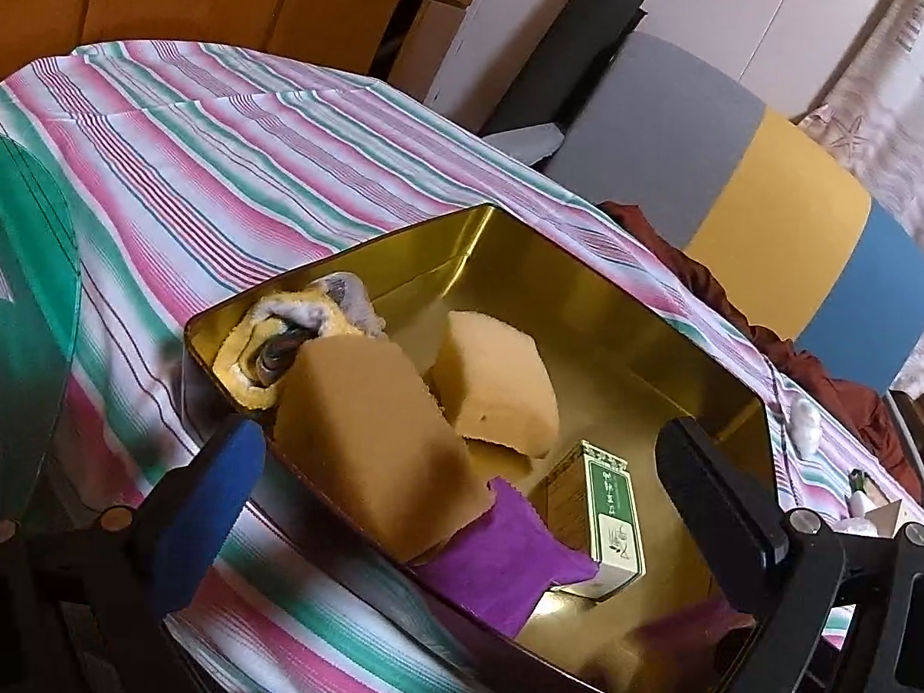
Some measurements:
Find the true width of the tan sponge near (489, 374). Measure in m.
0.065 meters
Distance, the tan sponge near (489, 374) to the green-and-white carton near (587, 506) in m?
0.078 meters
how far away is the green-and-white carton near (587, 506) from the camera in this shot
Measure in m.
0.181 meters
